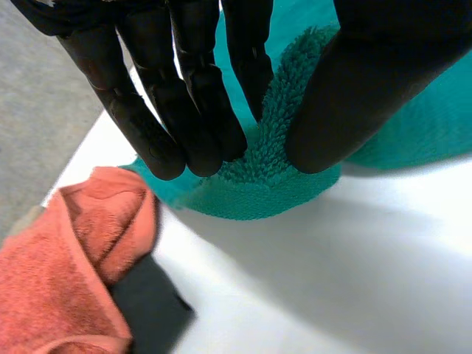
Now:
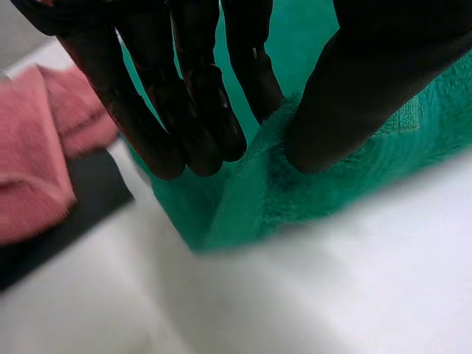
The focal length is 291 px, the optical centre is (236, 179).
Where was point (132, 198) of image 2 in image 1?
[194, 313]
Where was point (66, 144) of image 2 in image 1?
[104, 270]
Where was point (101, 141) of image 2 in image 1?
[142, 250]
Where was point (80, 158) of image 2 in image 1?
[122, 276]
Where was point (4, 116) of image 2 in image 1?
[33, 269]
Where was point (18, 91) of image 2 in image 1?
[43, 231]
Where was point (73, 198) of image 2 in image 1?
[129, 338]
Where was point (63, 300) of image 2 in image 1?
out of view
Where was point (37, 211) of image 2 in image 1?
out of view
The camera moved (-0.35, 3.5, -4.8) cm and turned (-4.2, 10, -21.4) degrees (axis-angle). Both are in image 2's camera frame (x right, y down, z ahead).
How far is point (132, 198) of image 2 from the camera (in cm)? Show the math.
In image 1: (194, 313)
Lens distortion: small
With the camera's turn undone = (194, 313) rotated by (4.2, -10, 21.4) degrees = (99, 261)
Parallax in y = 261 - 198 = 63 px
Pixels from centre = 261 - 179 = 82 px
Depth = (focal length × move down - pixels from centre × move ahead) / parallax = (291 × 3.5 - 82 × (-4.8)) / 63 = (1018.5 - (-393.6)) / 63 = 1412.1 / 63 = 22.4 cm
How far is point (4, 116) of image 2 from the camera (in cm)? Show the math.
In image 1: (33, 269)
Lens distortion: small
With the camera's turn undone = (33, 269) rotated by (4.2, -10, 21.4) degrees = (-69, 157)
Parallax in x = -69 - 4 = -73 px
Pixels from centre = -69 - 236 = -305 px
Depth = (focal length × move right - pixels from centre × move ahead) / parallax = (291 × (-0.35) - (-305) × (-4.8)) / (-73) = (-101.85 - 1464) / (-73) = -1565.85 / (-73) = 21.4 cm
